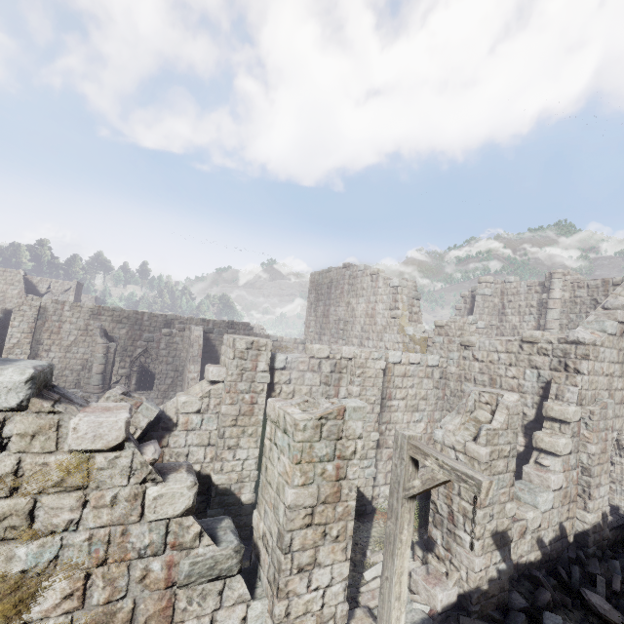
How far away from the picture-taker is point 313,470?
4.95 meters

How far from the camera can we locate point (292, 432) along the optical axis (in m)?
4.96

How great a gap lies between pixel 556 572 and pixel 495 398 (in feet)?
17.3

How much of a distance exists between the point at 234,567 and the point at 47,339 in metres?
24.2

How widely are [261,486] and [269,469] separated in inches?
19.3

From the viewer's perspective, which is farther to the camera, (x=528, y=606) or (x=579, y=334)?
(x=579, y=334)

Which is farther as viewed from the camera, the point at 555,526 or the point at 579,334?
the point at 579,334

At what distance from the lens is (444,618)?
264 inches

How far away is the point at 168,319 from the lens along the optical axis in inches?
997

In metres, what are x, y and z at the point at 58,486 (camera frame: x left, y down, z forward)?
(3.01, 2.07, 3.71)

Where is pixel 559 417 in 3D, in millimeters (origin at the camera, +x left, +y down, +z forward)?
(-7606, 3256, 9602)

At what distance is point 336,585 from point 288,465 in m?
2.22

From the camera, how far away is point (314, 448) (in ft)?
16.3

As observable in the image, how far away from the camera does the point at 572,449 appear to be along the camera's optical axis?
9391 mm

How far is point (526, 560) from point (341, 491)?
684 cm

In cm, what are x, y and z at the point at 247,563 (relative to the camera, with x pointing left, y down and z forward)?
(177, 685, 851)

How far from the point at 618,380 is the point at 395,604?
11860 millimetres

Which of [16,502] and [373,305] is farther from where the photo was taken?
[373,305]

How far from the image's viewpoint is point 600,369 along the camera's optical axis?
10.3 meters

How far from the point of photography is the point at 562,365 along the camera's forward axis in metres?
10.6

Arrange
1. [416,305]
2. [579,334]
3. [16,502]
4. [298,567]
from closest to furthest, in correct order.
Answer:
[16,502] → [298,567] → [579,334] → [416,305]

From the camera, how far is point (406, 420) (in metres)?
13.0

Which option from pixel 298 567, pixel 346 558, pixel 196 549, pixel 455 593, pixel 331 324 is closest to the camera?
pixel 196 549
